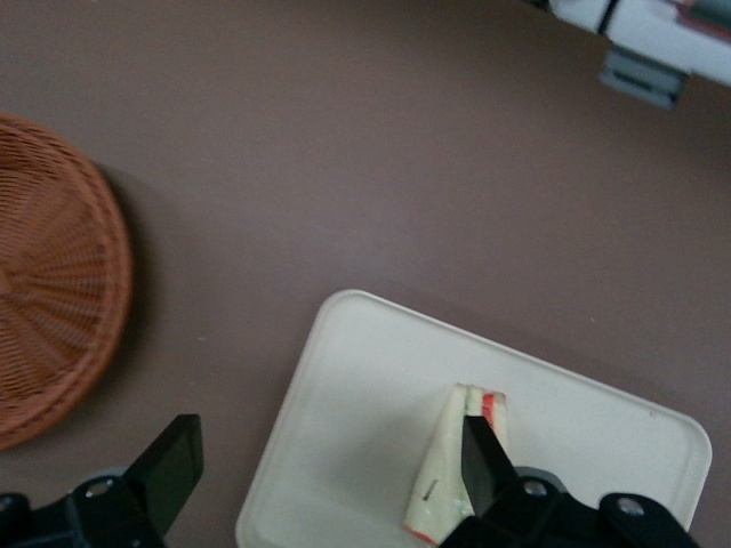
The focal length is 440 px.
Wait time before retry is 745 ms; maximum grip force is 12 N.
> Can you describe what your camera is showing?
A brownish surface holds a round reddish-brown woven basket on the left and a white tray with a sandwich-like wedge on it at the lower right, with black gripper fingers along the bottom edge and part of a white and grey object at the top right.
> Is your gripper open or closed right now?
My gripper is open, with its two black fingers spread well apart.
> What depth would a depth sensor at the camera report for the tray at x=366, y=378? Use meters. Just the number.
0.405
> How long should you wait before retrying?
745 ms
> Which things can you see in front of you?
I can see a round woven basket, a white tray, a pale wedge that looks like a sandwich, my black gripper fingers, and part of a white and grey object.
